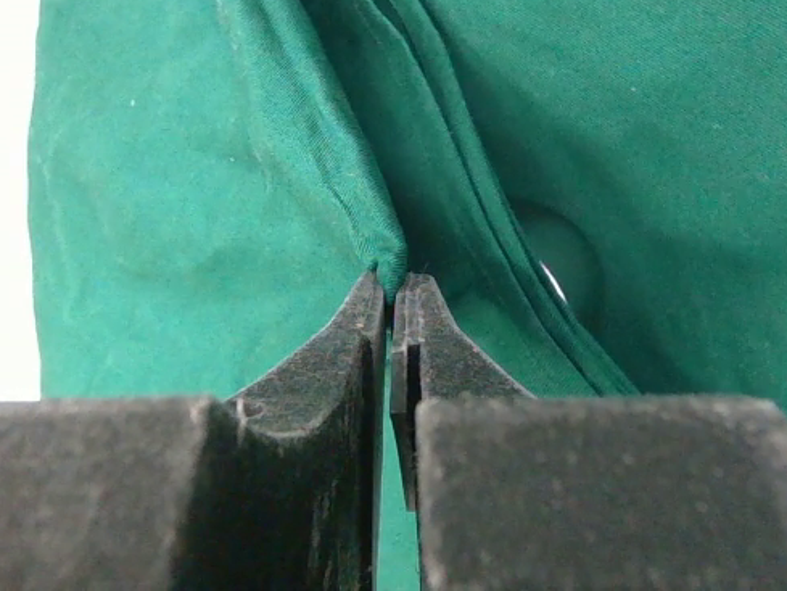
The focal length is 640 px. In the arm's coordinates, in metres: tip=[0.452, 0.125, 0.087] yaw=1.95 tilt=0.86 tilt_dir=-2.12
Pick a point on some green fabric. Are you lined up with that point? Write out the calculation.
Green fabric: at (617, 52)
Going straight down, the gripper lands at: (480, 244)
Error right in the picture ≈ 0.031 m
Error up in the picture ≈ 0.053 m
Picture right, in the arm's axes = (cos(yaw), sin(yaw)) = (cos(1.95), sin(1.95)) = (-0.370, 0.929)
Picture up, in the arm's axes = (-sin(yaw), cos(yaw)) = (-0.929, -0.370)
Move = error right × picture right + error up × picture up = 0.031 × (-0.370, 0.929) + 0.053 × (-0.929, -0.370) = (-0.061, 0.009) m
New position = tip + move = (0.452, 0.125) + (-0.061, 0.009) = (0.391, 0.134) m
Distance to move = √((-0.061)² + 0.009²) = 0.062 m
Lined up (within 0.02 m)? 0.062 ≥ 0.02, so no
